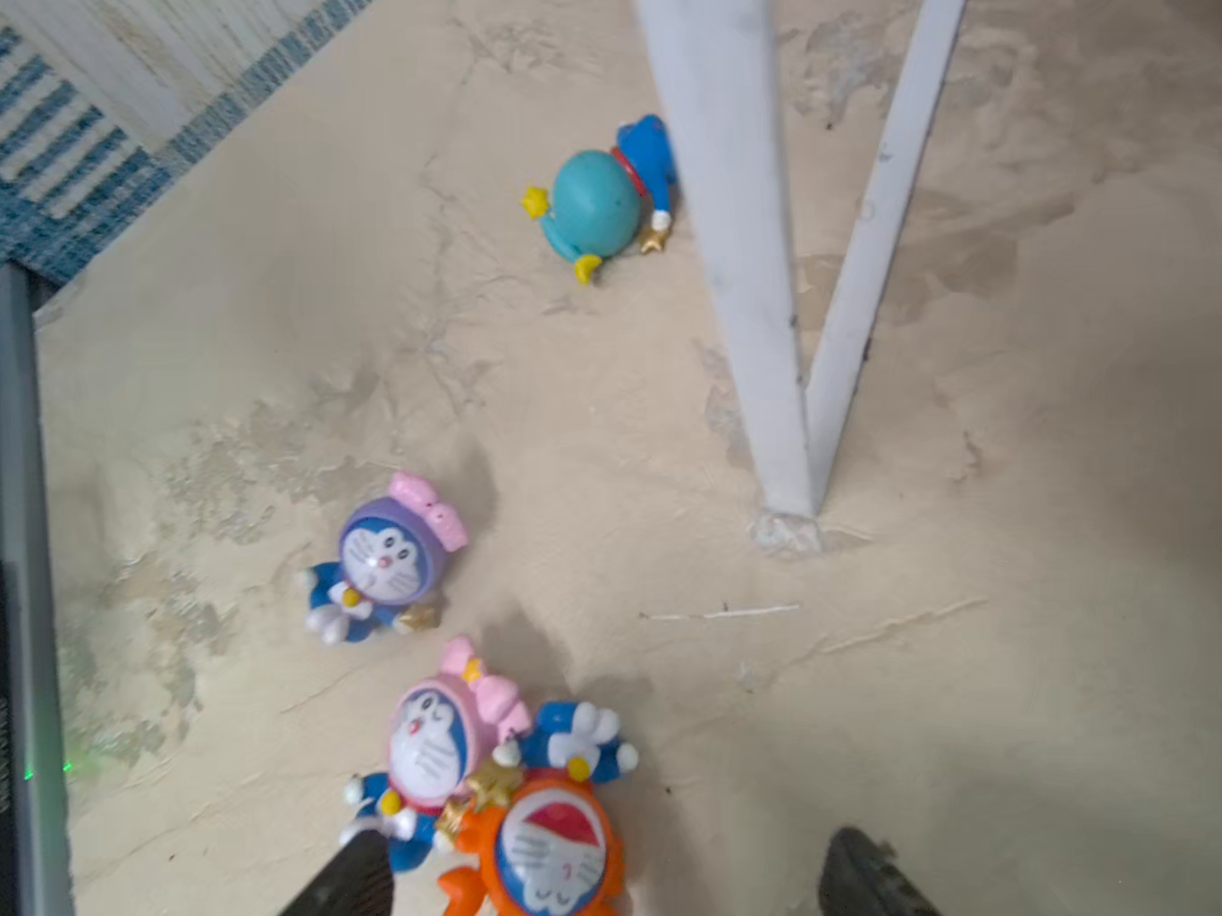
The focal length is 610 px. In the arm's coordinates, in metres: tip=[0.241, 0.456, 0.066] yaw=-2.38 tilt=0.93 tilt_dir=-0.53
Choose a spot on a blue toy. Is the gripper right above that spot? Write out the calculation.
Blue toy: pixel (591, 213)
Going straight down, the gripper lands at: (678, 851)
Error right in the picture ≈ -0.012 m
Error up in the picture ≈ 0.166 m
Picture right, in the arm's axes = (cos(yaw), sin(yaw)) = (cos(-2.38), sin(-2.38)) = (-0.724, -0.690)
Picture up, in the arm's axes = (-sin(yaw), cos(yaw)) = (0.690, -0.724)
Move = error right × picture right + error up × picture up = -0.012 × (-0.724, -0.690) + 0.166 × (0.690, -0.724) = (0.123, -0.112) m
Goal = tip + move = (0.241, 0.456) + (0.123, -0.112) = (0.364, 0.344) m
Distance to move = √(0.123² + (-0.112)²) = 0.166 m
Lined up (within 0.02 m)? 0.166 ≥ 0.02, so no
